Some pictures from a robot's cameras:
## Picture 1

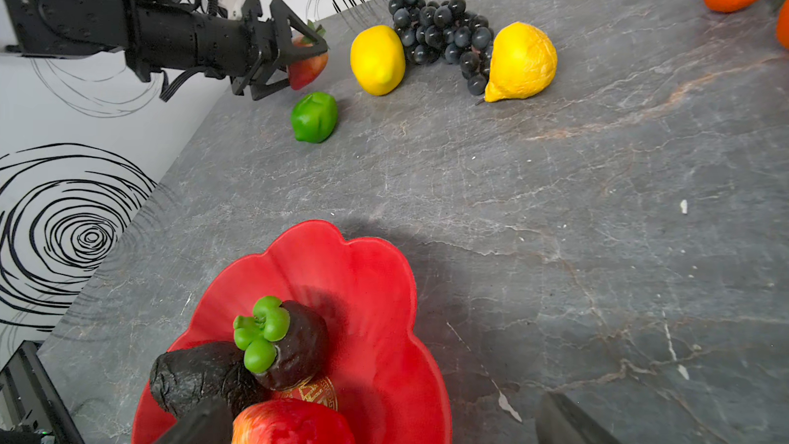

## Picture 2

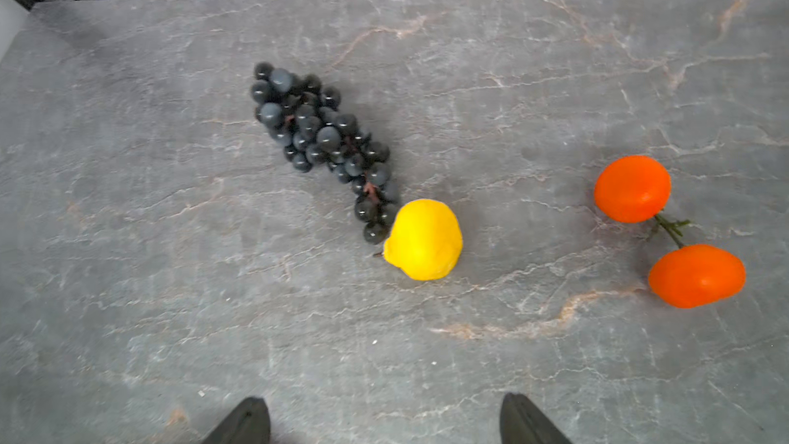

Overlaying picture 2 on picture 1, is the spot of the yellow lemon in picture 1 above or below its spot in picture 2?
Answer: above
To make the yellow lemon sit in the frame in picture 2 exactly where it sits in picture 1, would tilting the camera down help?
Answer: yes
